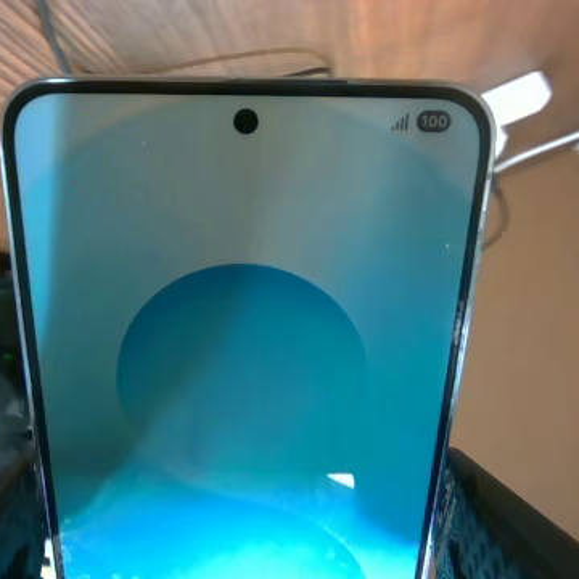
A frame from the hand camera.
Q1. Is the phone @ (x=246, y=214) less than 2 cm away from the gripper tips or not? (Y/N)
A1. N

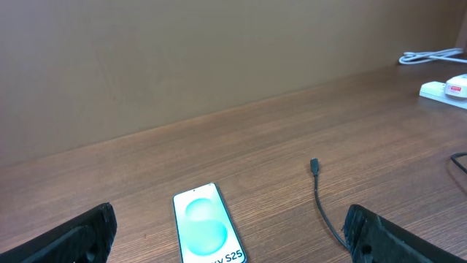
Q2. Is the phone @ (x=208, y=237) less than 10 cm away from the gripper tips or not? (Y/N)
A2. N

